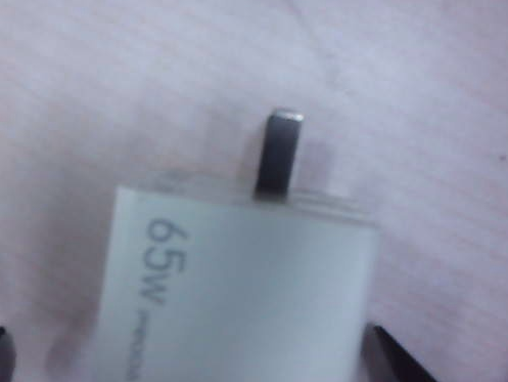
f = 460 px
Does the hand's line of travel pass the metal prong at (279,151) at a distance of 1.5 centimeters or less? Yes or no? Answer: No.
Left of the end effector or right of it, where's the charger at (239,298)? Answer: Hmm, right.
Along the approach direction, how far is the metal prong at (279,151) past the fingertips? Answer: The metal prong at (279,151): 18 millimeters.
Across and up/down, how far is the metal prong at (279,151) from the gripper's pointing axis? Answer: Move 18 millimeters right and 33 millimeters up.
